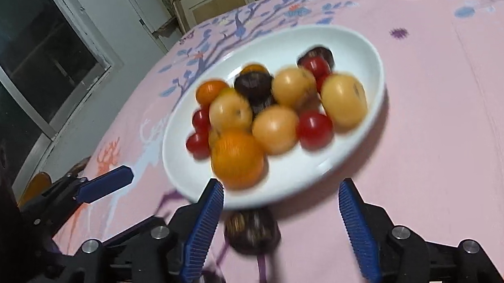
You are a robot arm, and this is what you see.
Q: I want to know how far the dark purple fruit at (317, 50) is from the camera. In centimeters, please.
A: 28.0 centimeters
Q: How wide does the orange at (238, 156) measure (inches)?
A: 1.8 inches
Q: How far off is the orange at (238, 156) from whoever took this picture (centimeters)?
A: 19.8 centimeters
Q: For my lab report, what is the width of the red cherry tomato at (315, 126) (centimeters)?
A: 3.0 centimeters
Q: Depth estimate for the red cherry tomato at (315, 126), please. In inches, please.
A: 8.0 inches
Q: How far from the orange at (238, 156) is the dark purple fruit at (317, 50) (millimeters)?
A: 156 millimeters
